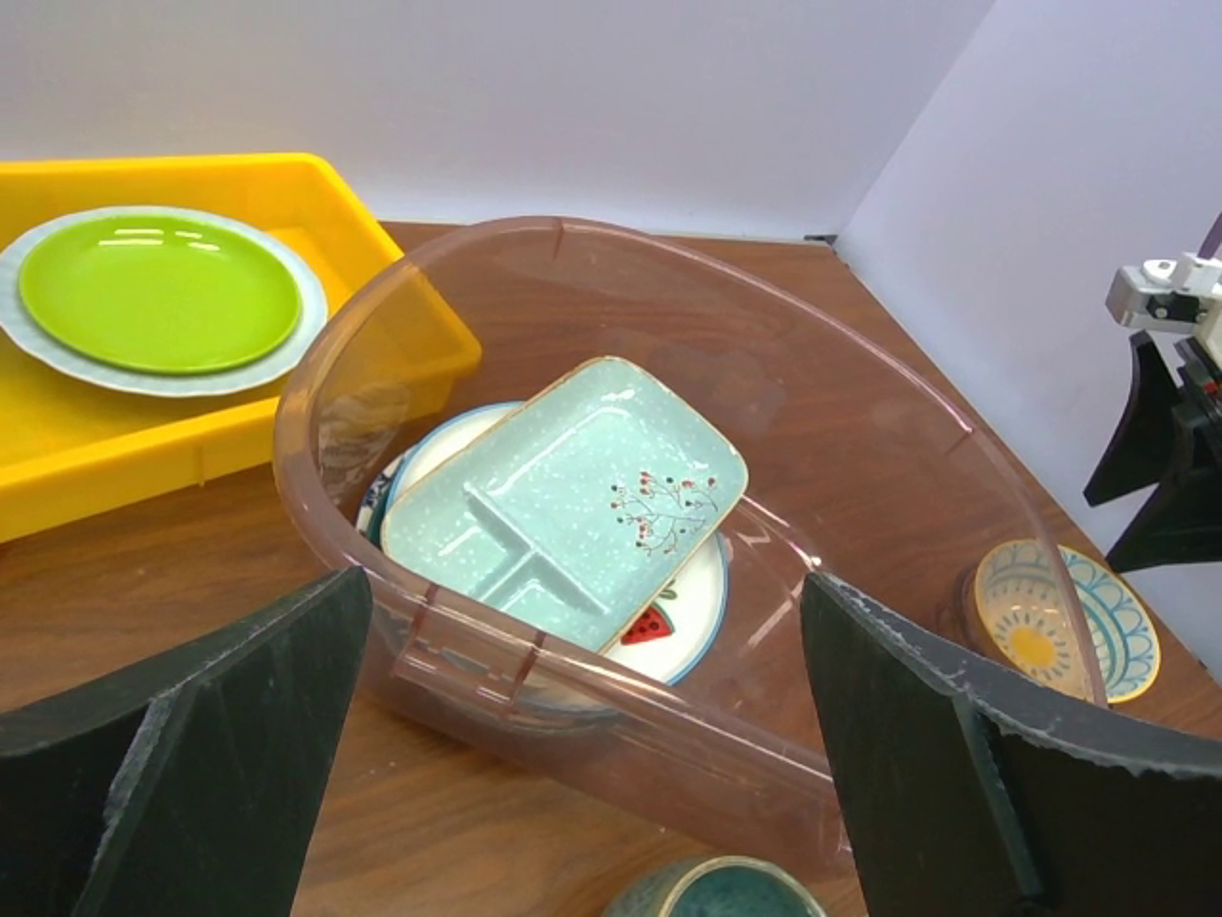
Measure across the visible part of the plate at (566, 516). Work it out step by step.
Real size ≈ 13.6 cm
Opposite edges: (484, 433), (663, 588)
Size in pixels = √((663 − 484)² + (588 − 433)²) = 237 px
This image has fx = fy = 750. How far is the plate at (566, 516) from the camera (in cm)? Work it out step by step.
Distance = focal length × real size / size in pixels = 750 × 13.6 / 237 = 43.0 cm
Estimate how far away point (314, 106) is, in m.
0.588
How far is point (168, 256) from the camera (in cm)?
48.4
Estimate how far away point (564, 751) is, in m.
0.348
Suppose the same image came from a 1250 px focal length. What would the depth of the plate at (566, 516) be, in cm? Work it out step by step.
Distance = focal length × real size / size in pixels = 1250 × 13.6 / 237 = 71.7 cm
